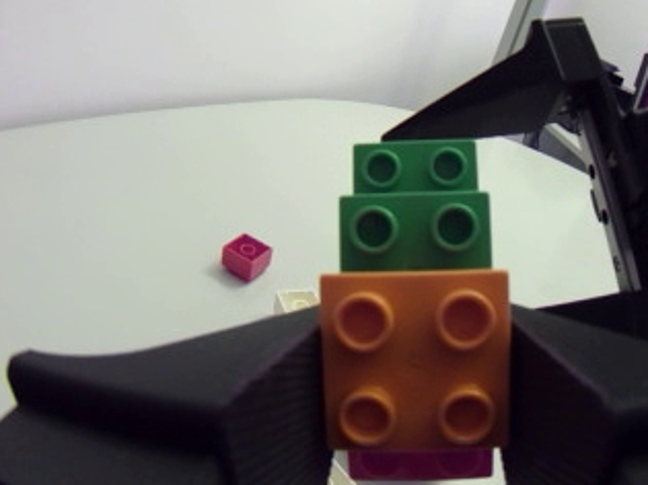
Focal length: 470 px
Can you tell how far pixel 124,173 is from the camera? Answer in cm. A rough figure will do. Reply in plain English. 49 centimeters, roughly.
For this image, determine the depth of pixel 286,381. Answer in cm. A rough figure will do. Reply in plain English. Roughly 7 centimeters.
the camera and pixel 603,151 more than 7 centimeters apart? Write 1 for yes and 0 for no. 1
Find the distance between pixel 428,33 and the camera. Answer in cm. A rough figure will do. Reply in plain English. It's about 102 centimeters away.
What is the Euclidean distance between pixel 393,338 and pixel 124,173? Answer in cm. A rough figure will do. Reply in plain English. It's about 48 centimeters.
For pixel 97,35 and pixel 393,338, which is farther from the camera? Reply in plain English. It's pixel 97,35.
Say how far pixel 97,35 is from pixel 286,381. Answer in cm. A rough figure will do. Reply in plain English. About 63 centimeters.
